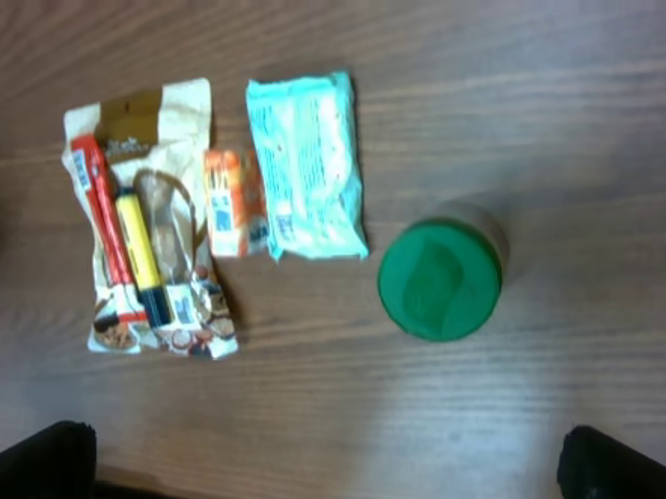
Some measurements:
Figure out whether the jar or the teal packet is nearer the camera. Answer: The jar.
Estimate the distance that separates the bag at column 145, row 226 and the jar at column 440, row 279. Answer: ~25.1 cm.
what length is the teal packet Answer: ~12.5 cm.
